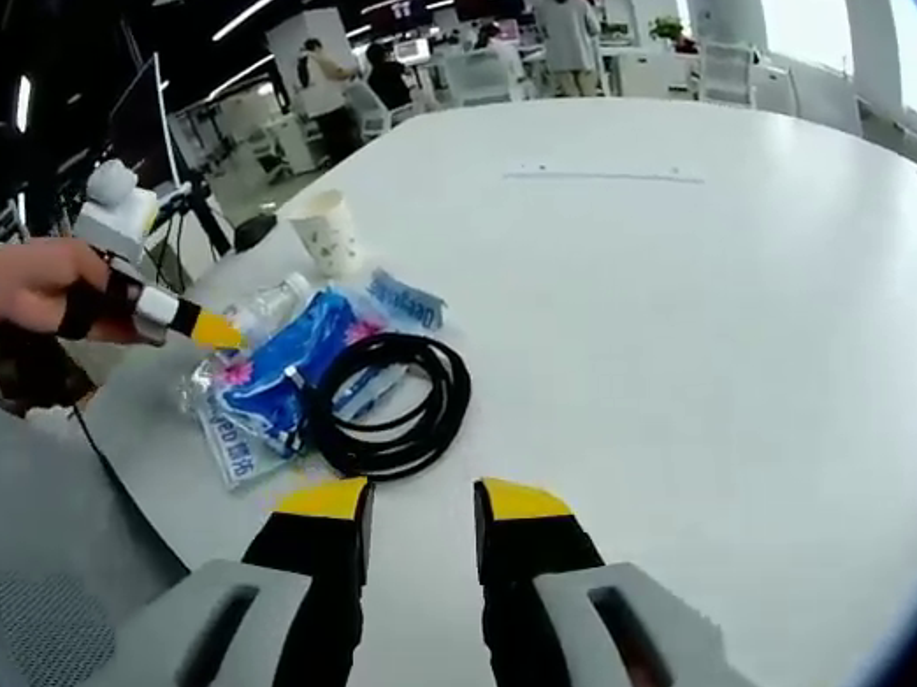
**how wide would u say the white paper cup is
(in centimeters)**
5.6

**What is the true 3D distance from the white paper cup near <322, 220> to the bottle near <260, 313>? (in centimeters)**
11.2

